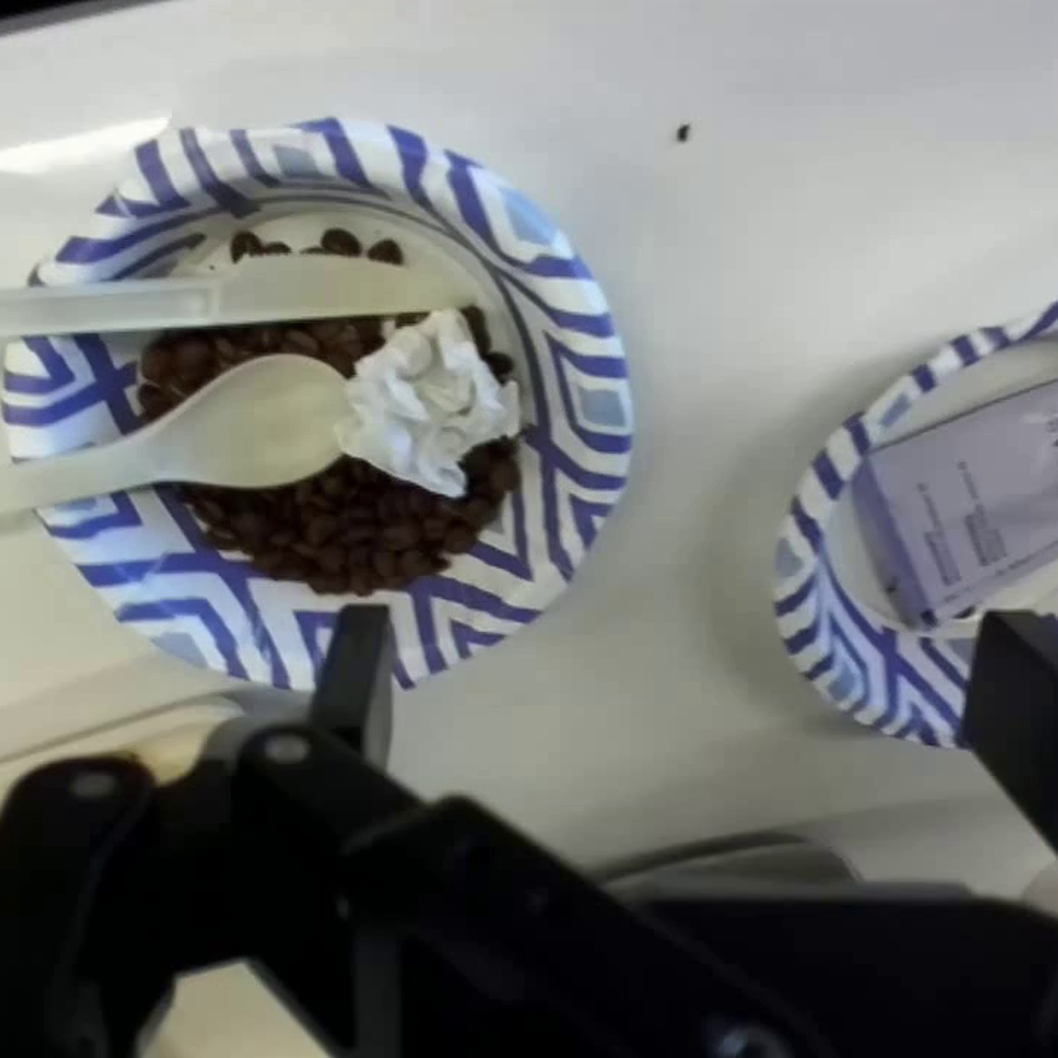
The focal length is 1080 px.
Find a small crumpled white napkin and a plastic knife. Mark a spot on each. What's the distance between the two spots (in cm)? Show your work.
Small crumpled white napkin: at (426, 398), depth ≈ 26.7 cm
Plastic knife: at (113, 304), depth ≈ 24.3 cm
Difference across the image ≈ 7.2 cm
Depth difference = 26.7 - 24.3 = 2.4 cm
Total distance = sqrt(difference across the image^2 + depth difference^2) = sqrt(7.2^2 + 2.4^2) = 7.6 cm
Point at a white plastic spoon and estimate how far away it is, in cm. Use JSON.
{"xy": [262, 428], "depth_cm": 27.9}
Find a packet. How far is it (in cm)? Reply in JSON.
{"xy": [995, 494], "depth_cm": 31.9}
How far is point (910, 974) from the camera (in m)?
0.086
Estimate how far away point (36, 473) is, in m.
0.265
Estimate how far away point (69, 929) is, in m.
0.088
